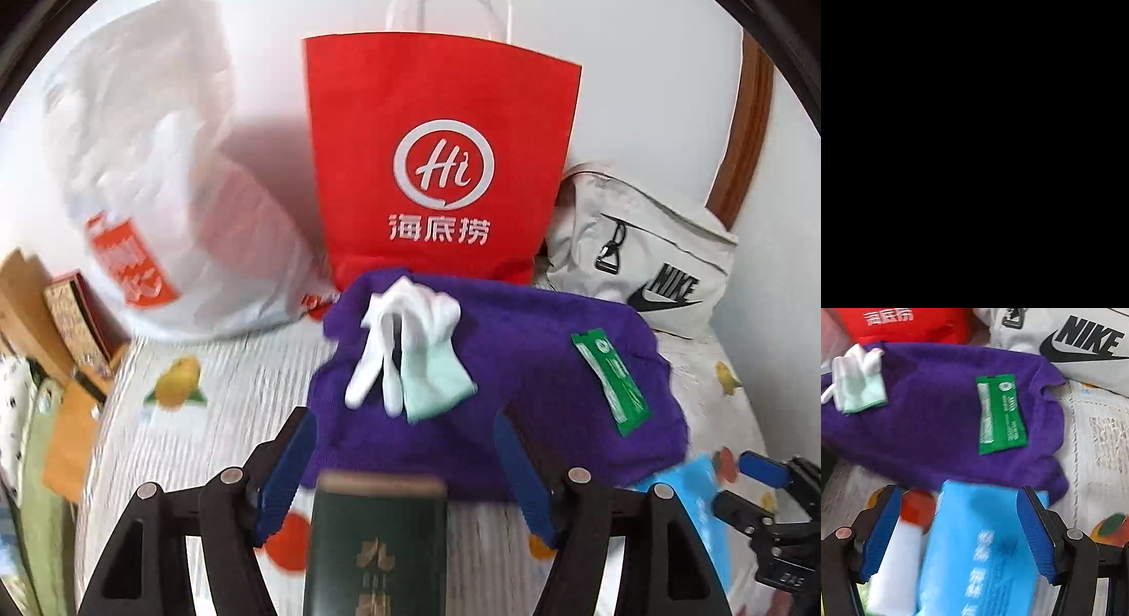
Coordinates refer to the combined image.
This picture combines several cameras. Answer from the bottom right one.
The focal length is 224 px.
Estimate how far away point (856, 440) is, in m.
0.276
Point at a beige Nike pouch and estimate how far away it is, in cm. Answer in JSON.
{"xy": [1088, 327], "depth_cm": 23.3}
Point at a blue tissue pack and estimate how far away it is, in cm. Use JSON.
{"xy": [980, 570], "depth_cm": 13.5}
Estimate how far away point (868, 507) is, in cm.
23.7
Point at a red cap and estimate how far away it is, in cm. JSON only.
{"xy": [918, 508], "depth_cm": 23.1}
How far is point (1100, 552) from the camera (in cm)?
6.5
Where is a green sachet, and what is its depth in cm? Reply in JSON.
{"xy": [1000, 417], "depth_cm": 27.3}
